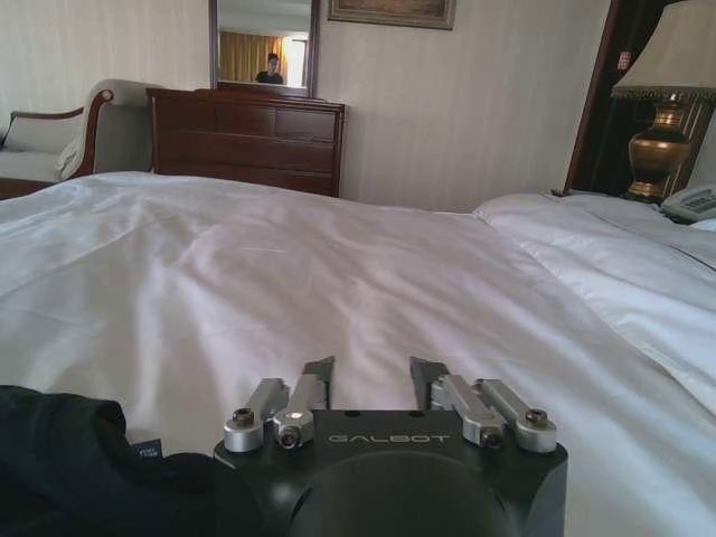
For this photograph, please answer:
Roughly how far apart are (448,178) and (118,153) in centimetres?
212.5

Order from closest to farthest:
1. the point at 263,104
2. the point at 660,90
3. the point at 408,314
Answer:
1. the point at 408,314
2. the point at 660,90
3. the point at 263,104

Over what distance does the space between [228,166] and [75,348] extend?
94.61 inches

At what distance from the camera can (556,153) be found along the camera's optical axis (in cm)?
299.5

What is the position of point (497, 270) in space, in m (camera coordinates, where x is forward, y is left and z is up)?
(0.719, -0.237, 0.002)

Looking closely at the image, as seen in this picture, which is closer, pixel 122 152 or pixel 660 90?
pixel 660 90

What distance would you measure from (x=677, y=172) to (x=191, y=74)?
2838 mm

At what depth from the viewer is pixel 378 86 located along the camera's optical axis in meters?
2.910

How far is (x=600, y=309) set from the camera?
1.916ft

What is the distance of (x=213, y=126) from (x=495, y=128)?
1834 millimetres

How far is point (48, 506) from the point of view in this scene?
0.225 metres

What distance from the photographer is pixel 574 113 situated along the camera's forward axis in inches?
114.37

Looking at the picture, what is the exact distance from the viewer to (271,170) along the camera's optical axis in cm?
265.0

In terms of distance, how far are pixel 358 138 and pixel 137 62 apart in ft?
5.150

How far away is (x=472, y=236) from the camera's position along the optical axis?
0.968m

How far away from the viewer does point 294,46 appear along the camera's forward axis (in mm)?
2824

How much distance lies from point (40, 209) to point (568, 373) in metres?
0.939

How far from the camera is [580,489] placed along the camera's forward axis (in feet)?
0.966

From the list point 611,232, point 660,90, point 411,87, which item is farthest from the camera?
point 411,87

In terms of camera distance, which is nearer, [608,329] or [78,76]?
[608,329]

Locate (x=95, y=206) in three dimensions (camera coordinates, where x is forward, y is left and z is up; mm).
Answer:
(867, 512, 129)

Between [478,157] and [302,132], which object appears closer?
[302,132]

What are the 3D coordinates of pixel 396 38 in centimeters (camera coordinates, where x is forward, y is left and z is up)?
(280.9, -28.3, 150.1)
